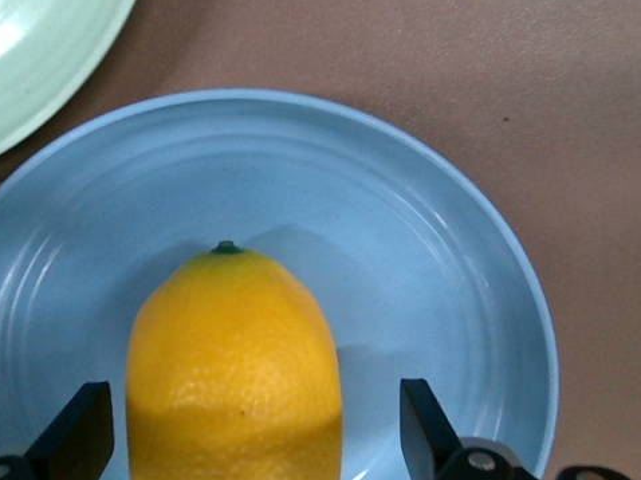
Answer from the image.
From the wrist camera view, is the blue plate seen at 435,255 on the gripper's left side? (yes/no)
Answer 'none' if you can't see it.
No
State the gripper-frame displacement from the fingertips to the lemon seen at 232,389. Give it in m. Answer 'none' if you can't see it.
0.003 left, 0.021 up, 0.040 back
